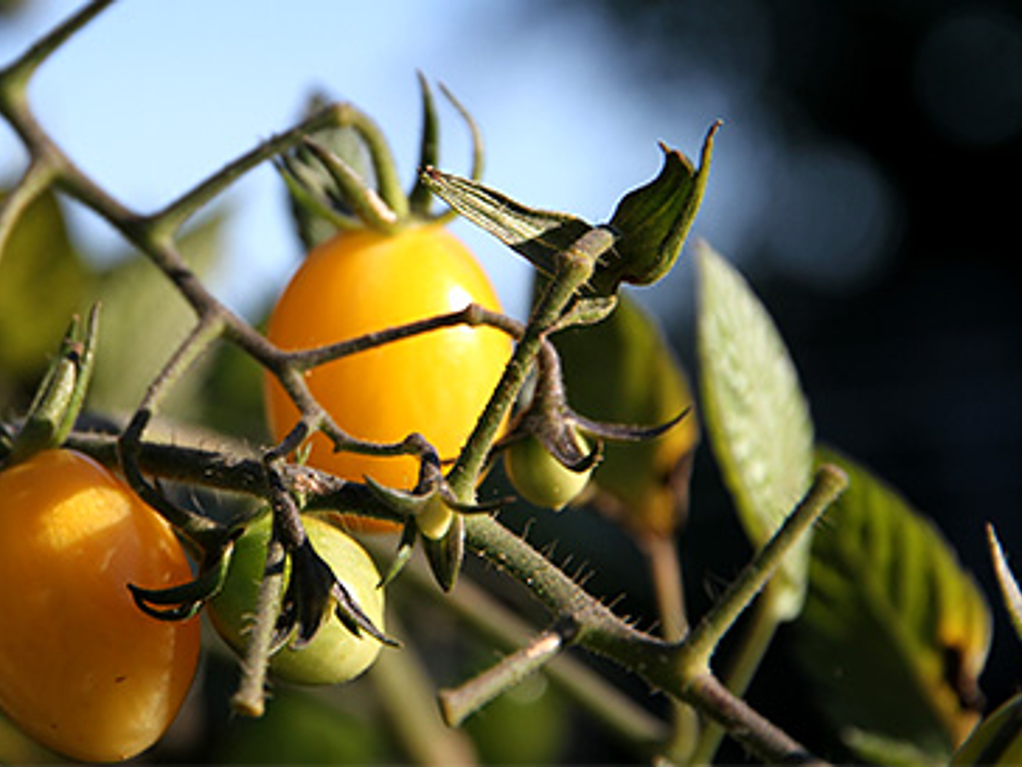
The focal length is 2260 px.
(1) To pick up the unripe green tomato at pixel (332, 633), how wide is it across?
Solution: 1.8 centimetres
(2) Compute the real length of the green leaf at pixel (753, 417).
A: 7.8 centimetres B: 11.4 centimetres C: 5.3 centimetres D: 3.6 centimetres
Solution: C
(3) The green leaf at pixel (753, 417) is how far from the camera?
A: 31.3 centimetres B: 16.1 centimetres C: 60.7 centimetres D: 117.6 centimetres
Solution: A
